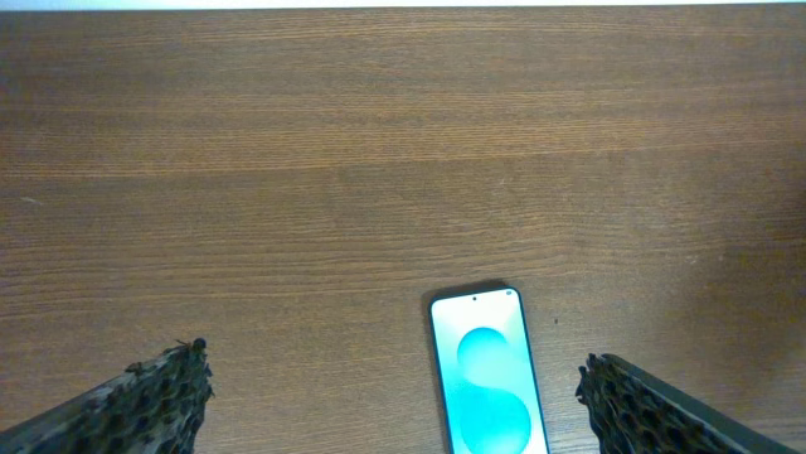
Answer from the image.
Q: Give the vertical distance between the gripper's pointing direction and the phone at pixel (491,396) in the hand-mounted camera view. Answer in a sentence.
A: The tool-frame vertical offset from the gripper line to the phone at pixel (491,396) comes out to 18.6 cm down.
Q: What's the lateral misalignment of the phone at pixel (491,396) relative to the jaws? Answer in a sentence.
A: Laterally, the phone at pixel (491,396) lies away from the gripper tips by 6.9 cm right.
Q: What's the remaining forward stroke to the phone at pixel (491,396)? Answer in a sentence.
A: The approach-axis offset between the TCP and the phone at pixel (491,396) is 15.7 cm.
